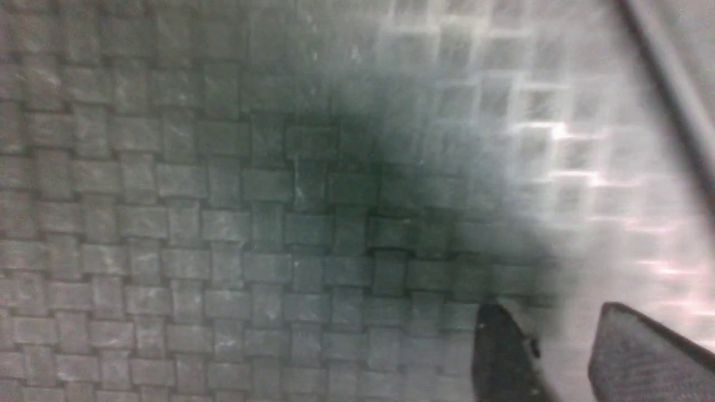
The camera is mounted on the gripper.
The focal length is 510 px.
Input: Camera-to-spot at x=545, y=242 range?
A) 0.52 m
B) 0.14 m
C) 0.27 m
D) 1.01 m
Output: B) 0.14 m
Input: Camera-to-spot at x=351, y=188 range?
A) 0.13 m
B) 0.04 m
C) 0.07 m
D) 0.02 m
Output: A) 0.13 m
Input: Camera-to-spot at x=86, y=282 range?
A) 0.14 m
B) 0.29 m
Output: A) 0.14 m
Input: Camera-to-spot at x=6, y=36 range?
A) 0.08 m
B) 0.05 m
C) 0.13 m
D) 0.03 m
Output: C) 0.13 m
